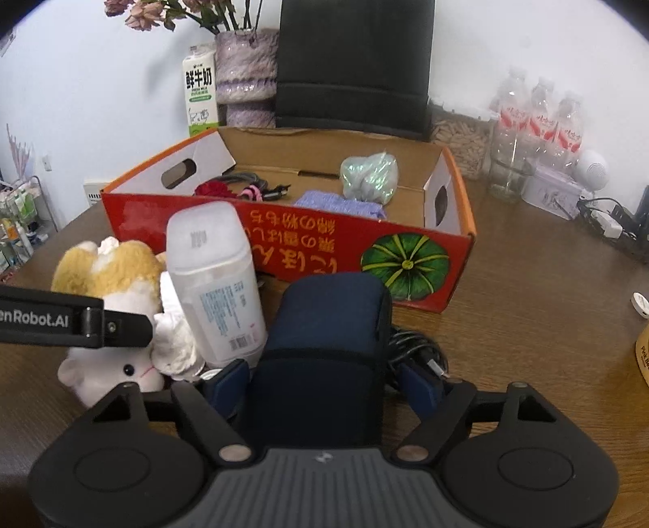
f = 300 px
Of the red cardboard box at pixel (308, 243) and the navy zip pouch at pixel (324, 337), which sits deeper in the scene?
red cardboard box
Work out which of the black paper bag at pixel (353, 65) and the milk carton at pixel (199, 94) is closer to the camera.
black paper bag
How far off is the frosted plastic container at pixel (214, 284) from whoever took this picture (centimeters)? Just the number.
13.1
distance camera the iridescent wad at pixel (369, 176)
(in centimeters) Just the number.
30.8
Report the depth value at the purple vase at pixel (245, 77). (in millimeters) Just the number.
416
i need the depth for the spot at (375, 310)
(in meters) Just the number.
0.163
